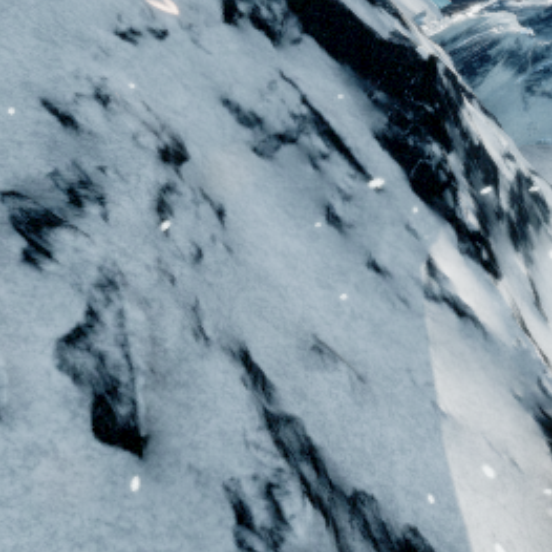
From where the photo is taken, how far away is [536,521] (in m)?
7.32

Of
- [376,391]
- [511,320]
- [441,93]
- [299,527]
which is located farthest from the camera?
[441,93]

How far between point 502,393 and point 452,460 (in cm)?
199

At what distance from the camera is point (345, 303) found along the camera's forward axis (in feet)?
25.2

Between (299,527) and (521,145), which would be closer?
(299,527)

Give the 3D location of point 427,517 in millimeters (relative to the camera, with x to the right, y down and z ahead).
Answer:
(1246, 2106, 6057)

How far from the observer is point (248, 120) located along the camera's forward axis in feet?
27.4

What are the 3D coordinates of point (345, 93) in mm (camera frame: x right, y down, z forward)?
(942, -2758, 10713)

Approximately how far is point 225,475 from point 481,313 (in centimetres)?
622

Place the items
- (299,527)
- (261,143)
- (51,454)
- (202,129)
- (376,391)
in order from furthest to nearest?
(261,143)
(202,129)
(376,391)
(299,527)
(51,454)

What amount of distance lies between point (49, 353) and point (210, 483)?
132cm

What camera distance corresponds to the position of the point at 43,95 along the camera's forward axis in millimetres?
5628

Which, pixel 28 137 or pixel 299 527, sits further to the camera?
pixel 28 137

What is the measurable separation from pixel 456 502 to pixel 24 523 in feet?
14.9

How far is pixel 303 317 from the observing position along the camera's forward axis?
22.3 ft

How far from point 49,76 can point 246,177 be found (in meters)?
2.60

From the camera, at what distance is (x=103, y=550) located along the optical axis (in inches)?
137

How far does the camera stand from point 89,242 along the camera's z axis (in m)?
4.82

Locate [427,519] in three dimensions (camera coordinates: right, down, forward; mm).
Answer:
(1241, 2116, 6032)

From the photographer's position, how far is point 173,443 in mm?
4199

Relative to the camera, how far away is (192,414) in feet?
14.6

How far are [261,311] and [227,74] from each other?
3.73 metres
